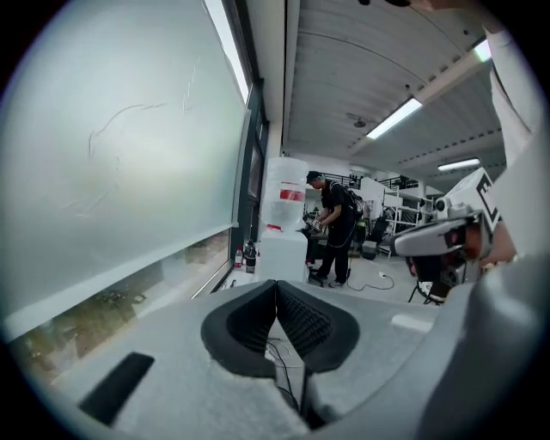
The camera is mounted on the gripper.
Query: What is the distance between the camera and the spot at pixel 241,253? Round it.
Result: approx. 1.2 meters
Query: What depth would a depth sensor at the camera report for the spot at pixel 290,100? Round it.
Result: approx. 1.7 meters
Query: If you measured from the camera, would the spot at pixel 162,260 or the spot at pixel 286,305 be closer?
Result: the spot at pixel 286,305
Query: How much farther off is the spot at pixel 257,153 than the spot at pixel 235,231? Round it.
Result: approx. 0.6 meters
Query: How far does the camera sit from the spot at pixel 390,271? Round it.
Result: approx. 2.1 meters
